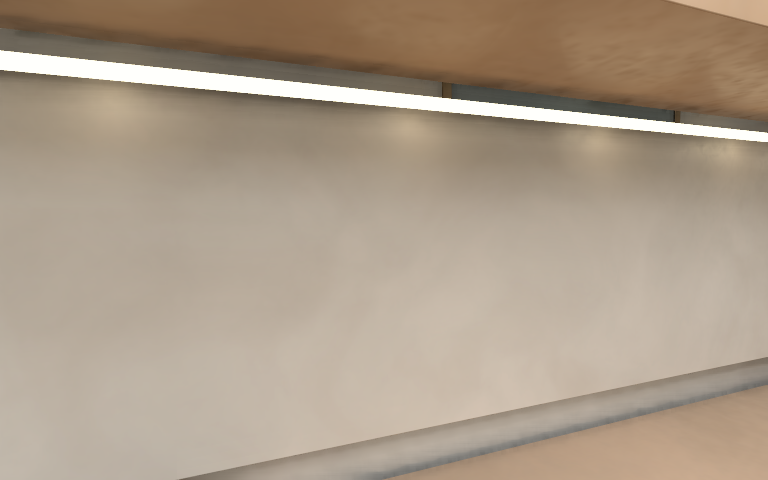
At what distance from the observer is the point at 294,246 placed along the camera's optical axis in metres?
0.657

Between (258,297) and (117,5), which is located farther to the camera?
(258,297)

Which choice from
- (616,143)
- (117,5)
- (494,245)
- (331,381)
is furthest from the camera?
(616,143)

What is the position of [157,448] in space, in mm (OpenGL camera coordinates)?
(-341, -314, -599)

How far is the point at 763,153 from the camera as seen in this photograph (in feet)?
3.529

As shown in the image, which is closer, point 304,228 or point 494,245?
point 304,228

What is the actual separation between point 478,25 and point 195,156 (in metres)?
0.445

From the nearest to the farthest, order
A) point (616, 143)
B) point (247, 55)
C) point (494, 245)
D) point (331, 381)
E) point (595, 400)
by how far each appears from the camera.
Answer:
point (247, 55) < point (331, 381) < point (494, 245) < point (616, 143) < point (595, 400)

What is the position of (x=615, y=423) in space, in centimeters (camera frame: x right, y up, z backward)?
(55.8, -44.3, -96.1)

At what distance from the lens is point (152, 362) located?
0.593 m

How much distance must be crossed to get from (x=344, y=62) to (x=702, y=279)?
1.021 metres

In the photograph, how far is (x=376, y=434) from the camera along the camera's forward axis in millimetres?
720

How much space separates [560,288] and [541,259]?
0.270 ft

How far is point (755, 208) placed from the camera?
1073 mm

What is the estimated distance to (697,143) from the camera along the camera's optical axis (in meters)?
0.984

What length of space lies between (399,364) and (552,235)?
41.9 centimetres

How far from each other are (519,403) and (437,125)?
0.588 m

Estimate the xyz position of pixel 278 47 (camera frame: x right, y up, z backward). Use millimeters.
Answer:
(-155, 283, -585)

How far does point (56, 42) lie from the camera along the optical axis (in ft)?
1.904

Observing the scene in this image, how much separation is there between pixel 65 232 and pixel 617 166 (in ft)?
3.401

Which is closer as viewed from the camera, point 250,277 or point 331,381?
point 250,277

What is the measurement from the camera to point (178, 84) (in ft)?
1.851

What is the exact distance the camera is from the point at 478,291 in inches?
30.82
